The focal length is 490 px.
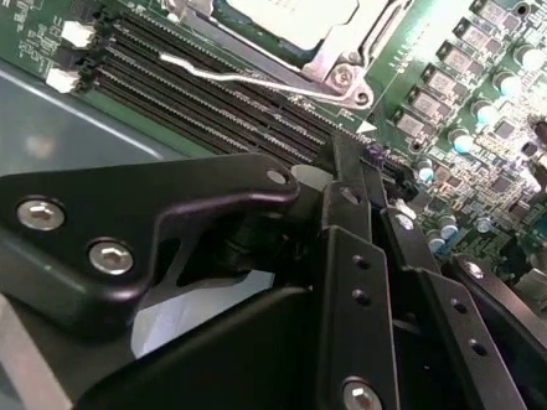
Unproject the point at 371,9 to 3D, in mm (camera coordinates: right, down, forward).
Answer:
(36, -72, 175)

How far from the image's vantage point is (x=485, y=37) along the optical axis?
174mm

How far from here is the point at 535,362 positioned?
3.72 inches

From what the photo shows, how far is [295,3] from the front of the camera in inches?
6.91

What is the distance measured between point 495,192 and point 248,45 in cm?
12.6

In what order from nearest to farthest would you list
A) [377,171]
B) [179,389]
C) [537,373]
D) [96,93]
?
[179,389] → [537,373] → [377,171] → [96,93]

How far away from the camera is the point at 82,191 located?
0.082m

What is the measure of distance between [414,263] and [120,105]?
152 millimetres

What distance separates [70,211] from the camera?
7.7 centimetres

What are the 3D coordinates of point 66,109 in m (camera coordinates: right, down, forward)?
(-0.086, -0.040, 0.209)

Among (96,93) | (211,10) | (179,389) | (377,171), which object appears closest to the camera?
(179,389)

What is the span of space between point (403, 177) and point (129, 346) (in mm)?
154

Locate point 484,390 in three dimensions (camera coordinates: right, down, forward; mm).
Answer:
(32, 28, 73)

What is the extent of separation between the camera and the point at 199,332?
74 mm

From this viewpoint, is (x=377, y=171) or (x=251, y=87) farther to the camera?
(x=251, y=87)

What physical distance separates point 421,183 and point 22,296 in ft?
0.572

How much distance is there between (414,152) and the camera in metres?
0.209

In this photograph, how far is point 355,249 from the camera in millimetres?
95

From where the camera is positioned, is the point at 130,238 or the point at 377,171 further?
the point at 377,171

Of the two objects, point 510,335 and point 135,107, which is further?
point 135,107

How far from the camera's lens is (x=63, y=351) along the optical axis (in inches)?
2.72

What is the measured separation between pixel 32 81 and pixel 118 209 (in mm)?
158
